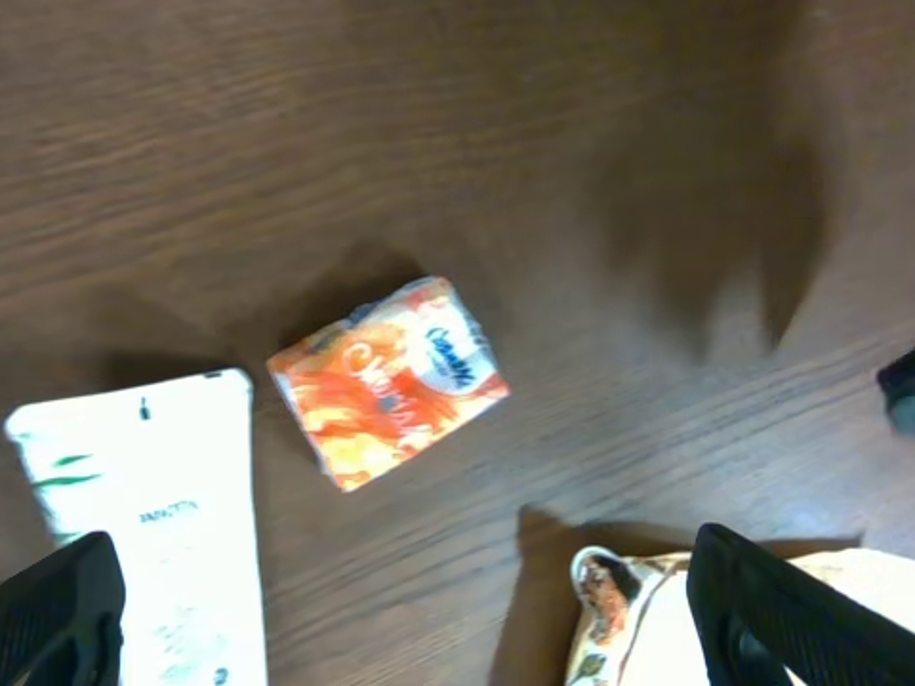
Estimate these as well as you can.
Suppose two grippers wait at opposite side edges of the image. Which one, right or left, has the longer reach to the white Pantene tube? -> right
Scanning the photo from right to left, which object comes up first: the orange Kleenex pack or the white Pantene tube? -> the orange Kleenex pack
